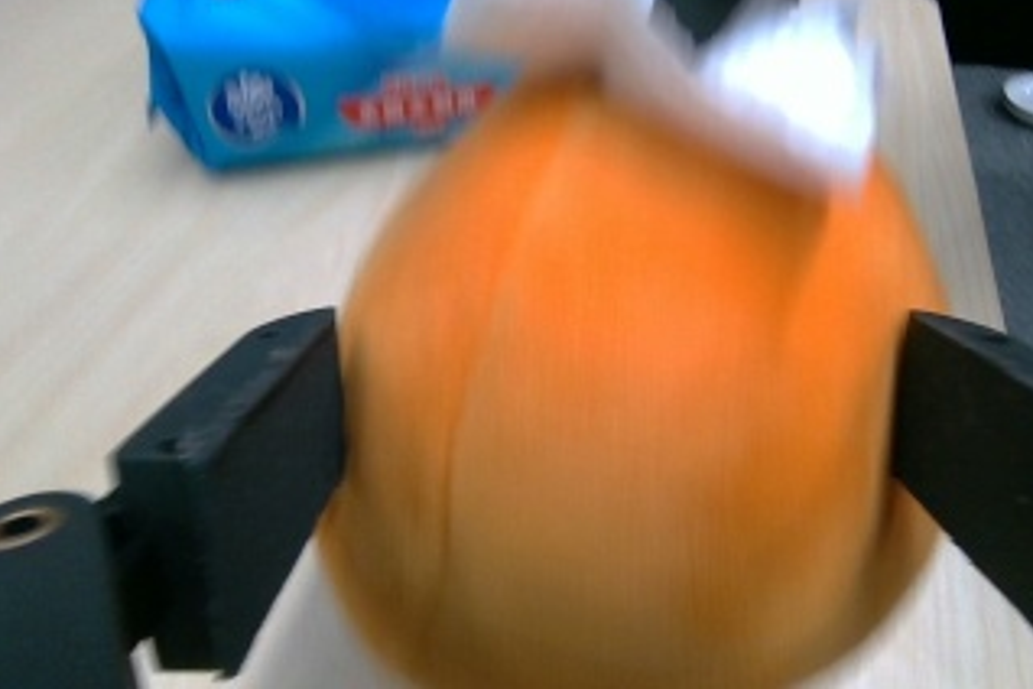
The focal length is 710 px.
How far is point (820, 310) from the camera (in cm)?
8.6
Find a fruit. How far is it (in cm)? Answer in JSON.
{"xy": [615, 398], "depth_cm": 9.2}
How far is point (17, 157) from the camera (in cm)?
30.8
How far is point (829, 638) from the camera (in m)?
0.088
